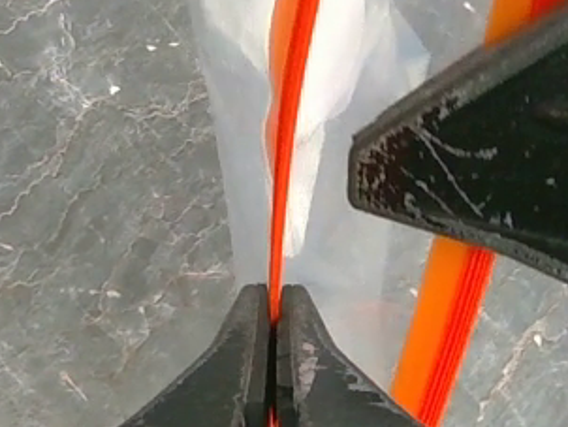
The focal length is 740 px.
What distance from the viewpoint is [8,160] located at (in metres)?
0.25

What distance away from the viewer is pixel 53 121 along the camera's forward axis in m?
0.26

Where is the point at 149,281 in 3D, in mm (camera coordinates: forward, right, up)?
(263, -48, -24)

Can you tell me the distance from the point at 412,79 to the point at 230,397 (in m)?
0.30

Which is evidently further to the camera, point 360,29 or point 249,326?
point 360,29

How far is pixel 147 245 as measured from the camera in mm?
266

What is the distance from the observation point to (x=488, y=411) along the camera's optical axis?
1.080 feet

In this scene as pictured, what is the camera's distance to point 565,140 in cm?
9.7

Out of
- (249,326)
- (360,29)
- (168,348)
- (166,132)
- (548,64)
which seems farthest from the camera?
(360,29)

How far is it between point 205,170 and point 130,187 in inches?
1.28

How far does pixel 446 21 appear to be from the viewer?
1.296 feet

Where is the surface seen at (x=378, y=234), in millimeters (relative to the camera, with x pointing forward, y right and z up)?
(341, 44, -10)

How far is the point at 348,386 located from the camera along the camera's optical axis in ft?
0.31

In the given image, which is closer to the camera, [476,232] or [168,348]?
[476,232]

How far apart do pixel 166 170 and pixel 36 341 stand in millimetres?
80

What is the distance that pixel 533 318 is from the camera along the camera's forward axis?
1.189ft

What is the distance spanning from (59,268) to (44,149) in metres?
0.04

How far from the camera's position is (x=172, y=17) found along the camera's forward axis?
11.84 inches

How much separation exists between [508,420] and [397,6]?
0.21m

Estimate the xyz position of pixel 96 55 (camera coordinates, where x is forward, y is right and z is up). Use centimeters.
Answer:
(27.8, -7.1, 6.0)

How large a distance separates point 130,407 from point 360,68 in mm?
191

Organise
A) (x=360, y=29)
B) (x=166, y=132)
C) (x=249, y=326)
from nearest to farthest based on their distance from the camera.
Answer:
(x=249, y=326) < (x=166, y=132) < (x=360, y=29)

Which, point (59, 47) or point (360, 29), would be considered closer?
point (59, 47)
